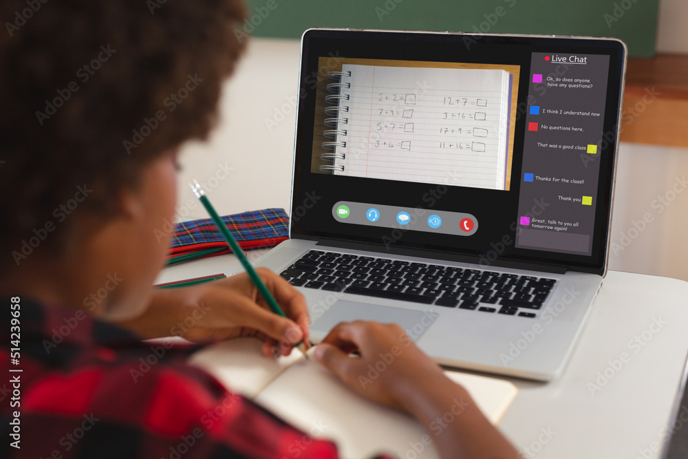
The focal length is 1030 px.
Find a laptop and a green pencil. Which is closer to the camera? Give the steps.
Laptop: at (455, 188), depth ≈ 107.8 cm
Green pencil: at (240, 254), depth ≈ 89.9 cm
Comparison: 89.9 < 107.8
Closer: green pencil
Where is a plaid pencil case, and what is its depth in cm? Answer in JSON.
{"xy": [239, 228], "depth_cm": 117.5}
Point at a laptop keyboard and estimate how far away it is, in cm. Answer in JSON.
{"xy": [421, 283], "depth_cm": 101.0}
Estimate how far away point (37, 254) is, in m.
0.658
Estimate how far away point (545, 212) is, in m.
1.044
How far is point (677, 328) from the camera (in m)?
0.942
